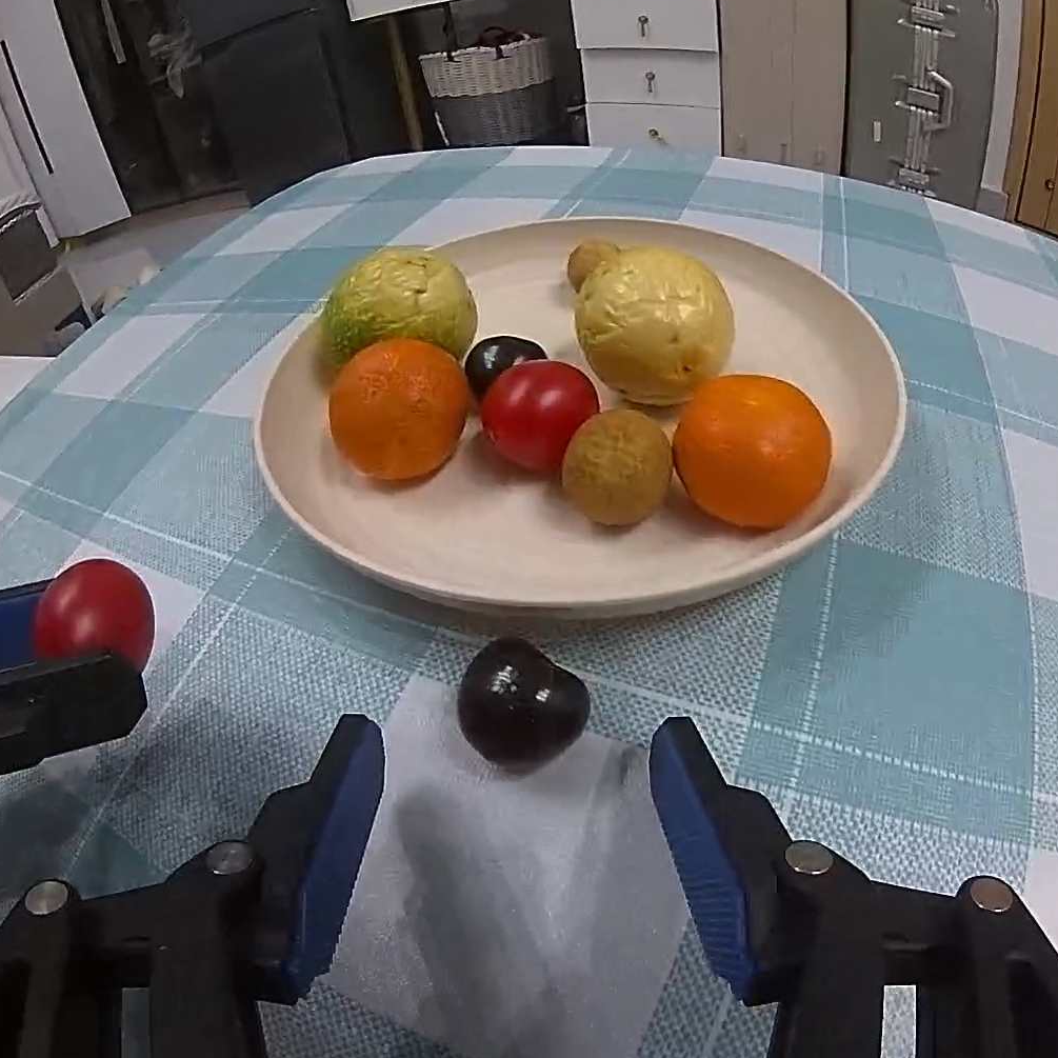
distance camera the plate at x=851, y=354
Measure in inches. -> 7.0 in.
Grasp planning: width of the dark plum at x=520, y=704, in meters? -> Approximately 0.025 m.
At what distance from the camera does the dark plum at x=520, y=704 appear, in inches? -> 4.7 in from the camera.
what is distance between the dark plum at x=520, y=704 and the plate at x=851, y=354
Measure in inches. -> The distance is about 6.0 in.
